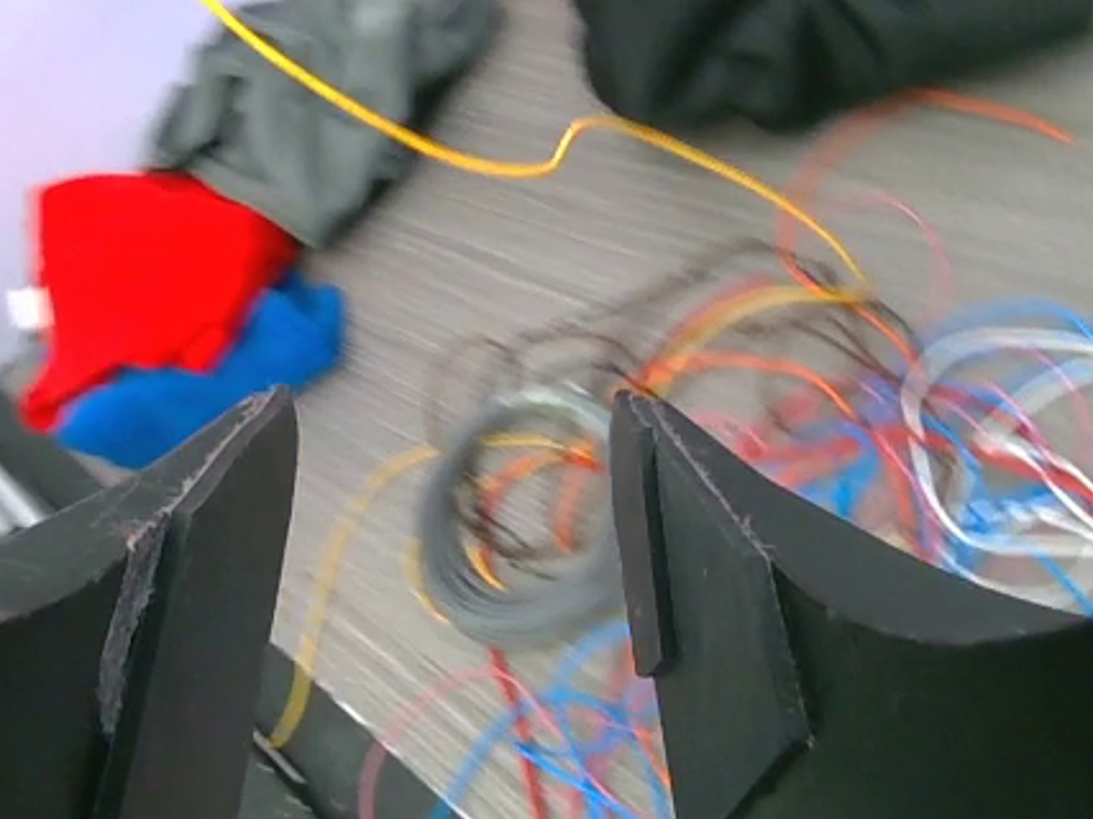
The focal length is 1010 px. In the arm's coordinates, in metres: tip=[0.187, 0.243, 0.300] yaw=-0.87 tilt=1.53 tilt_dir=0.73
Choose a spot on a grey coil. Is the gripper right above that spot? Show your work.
Grey coil: pixel (508, 520)
Spot straight below the gripper: (843, 785)
Offset right in the image ≈ -0.125 m
Offset up in the image ≈ 0.124 m
Image right, in the arm's axes = (cos(yaw), sin(yaw)) = (cos(-0.87), sin(-0.87)) = (0.645, -0.764)
Image up, in the arm's axes = (-sin(yaw), cos(yaw)) = (0.764, 0.645)
Move = offset right * image right + offset up * image up = -0.125 * (0.645, -0.764) + 0.124 * (0.764, 0.645) = (0.014, 0.175) m
New position = tip + move = (0.187, 0.243) + (0.014, 0.175) = (0.201, 0.418) m
Distance to move = sqrt(0.014^2 + 0.175^2) = 0.176 m
Lined up (within 0.02 m)? 0.176 >= 0.02, so no
